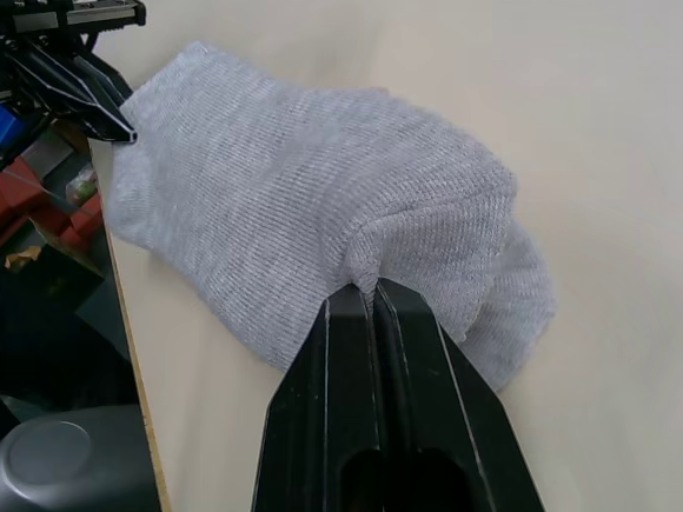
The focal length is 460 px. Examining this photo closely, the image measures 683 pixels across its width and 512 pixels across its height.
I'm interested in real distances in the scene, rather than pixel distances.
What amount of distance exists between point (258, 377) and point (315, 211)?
8.7cm

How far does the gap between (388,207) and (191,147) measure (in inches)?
3.70

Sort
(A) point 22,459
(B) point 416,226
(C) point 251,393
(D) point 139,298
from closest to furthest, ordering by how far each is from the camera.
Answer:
1. (B) point 416,226
2. (C) point 251,393
3. (D) point 139,298
4. (A) point 22,459

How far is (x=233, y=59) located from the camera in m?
0.19

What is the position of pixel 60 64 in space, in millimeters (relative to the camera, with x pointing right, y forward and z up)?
(-131, 212, 90)

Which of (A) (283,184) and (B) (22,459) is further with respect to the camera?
(B) (22,459)

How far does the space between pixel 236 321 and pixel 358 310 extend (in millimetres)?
71

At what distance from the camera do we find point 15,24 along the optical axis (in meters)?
0.21

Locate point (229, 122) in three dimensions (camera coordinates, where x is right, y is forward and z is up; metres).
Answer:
(-0.039, 0.159, 0.046)

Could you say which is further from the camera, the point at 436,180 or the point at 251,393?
the point at 251,393

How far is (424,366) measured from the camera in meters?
0.07

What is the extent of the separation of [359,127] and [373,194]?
0.03 m

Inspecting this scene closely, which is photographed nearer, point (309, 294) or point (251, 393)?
point (309, 294)

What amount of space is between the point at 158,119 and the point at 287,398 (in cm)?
15.4

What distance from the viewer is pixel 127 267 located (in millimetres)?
244

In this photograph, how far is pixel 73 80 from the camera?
0.670 ft

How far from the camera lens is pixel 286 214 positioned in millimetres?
127

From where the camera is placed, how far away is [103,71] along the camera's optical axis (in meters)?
0.22

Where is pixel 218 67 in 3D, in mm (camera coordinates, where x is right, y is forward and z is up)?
(-49, 182, 75)

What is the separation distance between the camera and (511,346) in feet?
0.41

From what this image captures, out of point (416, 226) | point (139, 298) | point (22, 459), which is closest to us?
point (416, 226)

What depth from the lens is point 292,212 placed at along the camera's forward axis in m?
0.12

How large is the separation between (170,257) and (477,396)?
0.15m
